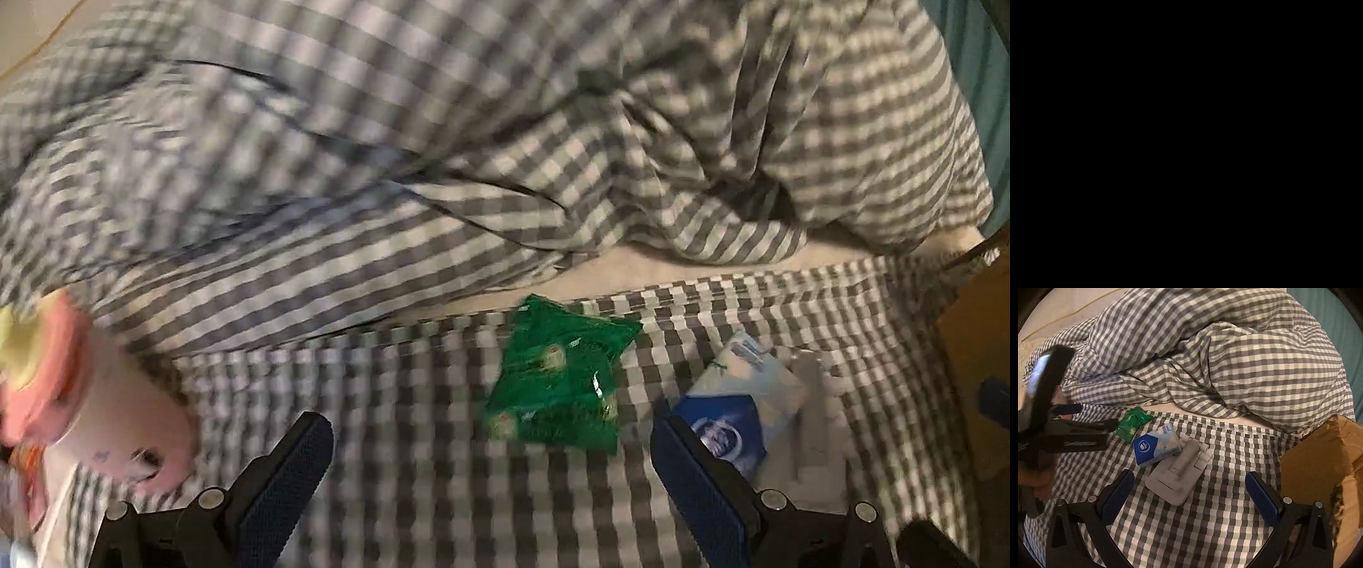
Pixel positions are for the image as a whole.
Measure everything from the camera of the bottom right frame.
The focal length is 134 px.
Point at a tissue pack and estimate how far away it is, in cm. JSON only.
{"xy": [1156, 445], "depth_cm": 19.7}
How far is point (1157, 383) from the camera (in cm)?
27.1
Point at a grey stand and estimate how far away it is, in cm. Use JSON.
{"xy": [1179, 475], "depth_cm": 18.1}
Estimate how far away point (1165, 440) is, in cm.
19.7
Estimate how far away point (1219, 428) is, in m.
0.249
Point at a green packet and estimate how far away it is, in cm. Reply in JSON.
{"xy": [1133, 422], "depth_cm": 24.5}
